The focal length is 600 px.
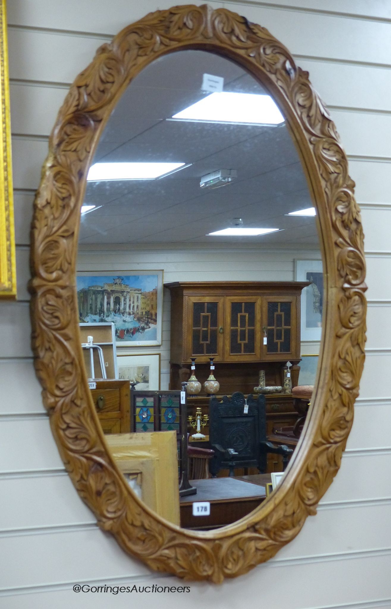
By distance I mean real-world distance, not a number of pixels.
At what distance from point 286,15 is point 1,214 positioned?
0.92 m

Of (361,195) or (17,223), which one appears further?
(361,195)

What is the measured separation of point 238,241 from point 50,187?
484mm

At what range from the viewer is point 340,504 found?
1.58m

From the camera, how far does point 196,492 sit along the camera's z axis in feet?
4.58

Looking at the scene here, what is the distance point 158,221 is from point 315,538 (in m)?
0.90

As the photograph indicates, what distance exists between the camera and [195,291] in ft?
4.80

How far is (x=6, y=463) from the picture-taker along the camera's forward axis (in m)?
1.31

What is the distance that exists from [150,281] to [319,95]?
0.67 metres

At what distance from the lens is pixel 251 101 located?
149 centimetres

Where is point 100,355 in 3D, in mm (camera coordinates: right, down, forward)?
(-213, 114, 1353)

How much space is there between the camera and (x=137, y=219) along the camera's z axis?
1425 mm

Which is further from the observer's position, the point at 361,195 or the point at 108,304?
the point at 361,195

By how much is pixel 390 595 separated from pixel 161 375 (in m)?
0.89

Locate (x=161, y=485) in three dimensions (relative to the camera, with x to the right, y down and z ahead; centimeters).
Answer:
(-8, 41, 138)

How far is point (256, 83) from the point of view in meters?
1.49

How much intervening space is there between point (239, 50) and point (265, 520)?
1.13 m

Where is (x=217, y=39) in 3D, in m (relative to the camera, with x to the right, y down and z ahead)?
(0.05, -0.63, 1.43)

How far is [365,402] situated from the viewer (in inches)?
63.7

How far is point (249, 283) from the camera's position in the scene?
59.1 inches

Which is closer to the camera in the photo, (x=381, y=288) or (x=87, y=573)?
(x=87, y=573)
